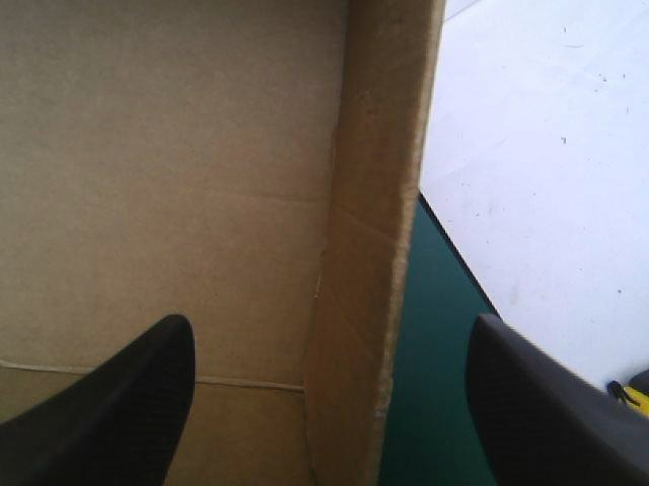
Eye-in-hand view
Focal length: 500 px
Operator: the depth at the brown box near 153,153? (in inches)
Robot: 7.8 inches.
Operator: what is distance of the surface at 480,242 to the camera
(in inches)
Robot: 9.0 inches.
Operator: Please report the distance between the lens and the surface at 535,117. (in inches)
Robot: 9.0 inches.
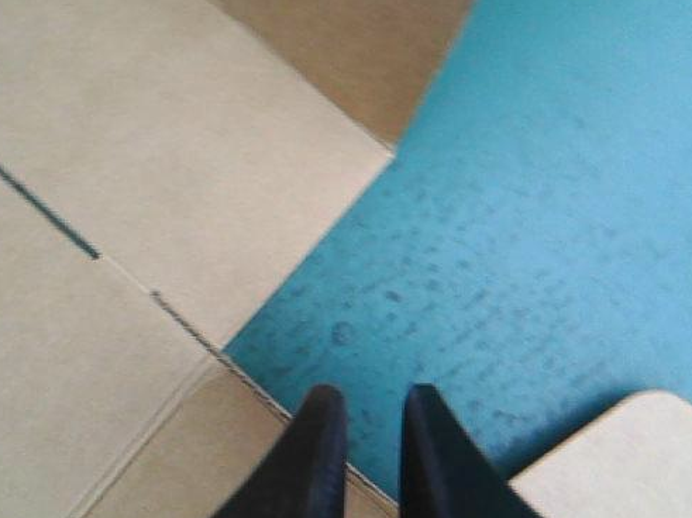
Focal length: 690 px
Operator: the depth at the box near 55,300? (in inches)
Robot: 10.5 inches.
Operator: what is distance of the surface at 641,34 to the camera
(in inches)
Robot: 11.1 inches.
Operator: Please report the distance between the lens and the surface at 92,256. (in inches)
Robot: 10.6 inches.
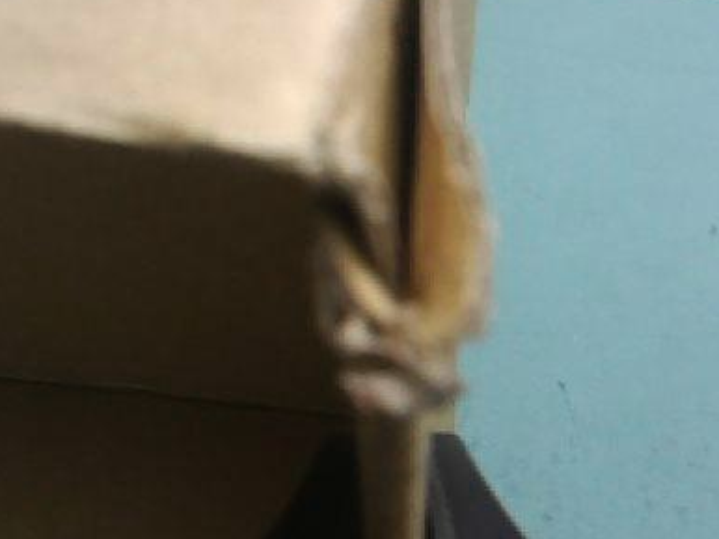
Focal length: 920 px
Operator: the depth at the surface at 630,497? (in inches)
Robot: 10.5 inches.
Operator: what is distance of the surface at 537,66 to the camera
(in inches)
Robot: 15.2 inches.
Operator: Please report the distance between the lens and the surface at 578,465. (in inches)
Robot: 10.7 inches.
